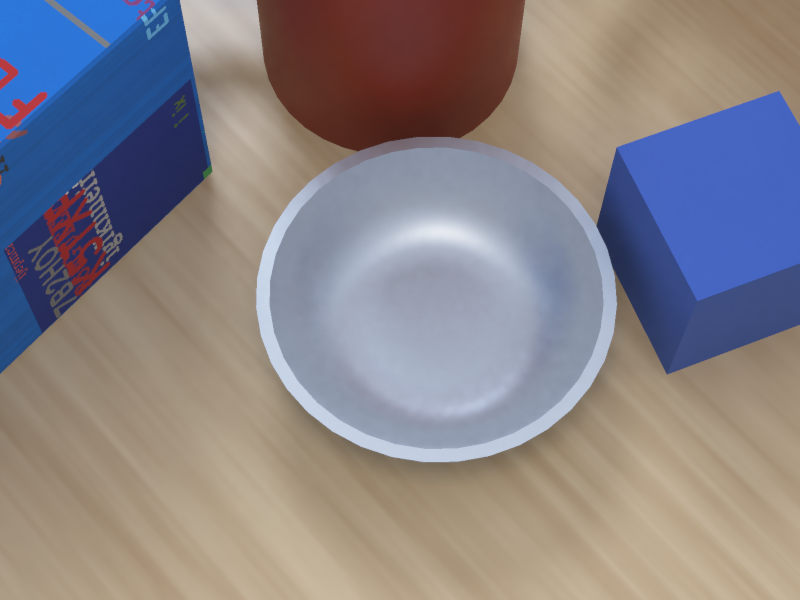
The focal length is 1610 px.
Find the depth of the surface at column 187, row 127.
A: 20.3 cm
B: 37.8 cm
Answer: B
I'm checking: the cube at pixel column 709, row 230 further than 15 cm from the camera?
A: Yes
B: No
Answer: A
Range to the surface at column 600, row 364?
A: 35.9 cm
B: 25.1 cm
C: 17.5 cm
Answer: A
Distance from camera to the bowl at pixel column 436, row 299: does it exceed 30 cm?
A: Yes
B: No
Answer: A
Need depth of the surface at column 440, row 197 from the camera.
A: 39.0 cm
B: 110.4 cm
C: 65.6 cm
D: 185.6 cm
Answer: A
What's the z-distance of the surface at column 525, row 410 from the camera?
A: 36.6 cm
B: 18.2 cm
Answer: A
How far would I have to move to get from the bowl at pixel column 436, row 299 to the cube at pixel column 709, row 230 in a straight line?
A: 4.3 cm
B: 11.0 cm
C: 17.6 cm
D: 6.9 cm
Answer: D
